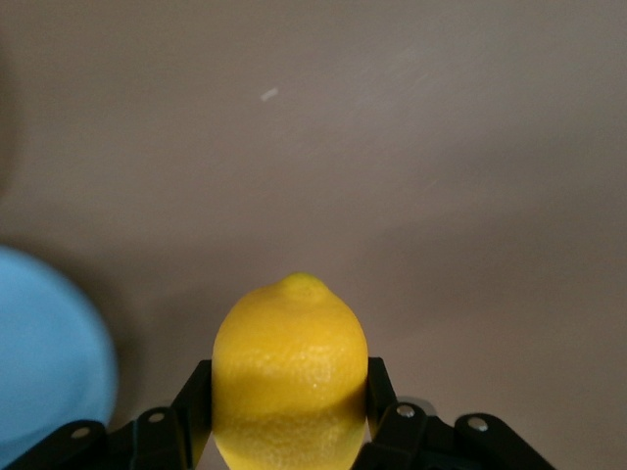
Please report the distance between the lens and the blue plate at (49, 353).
0.273 metres

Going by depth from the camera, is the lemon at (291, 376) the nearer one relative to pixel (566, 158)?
yes

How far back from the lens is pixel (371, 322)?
0.316 metres

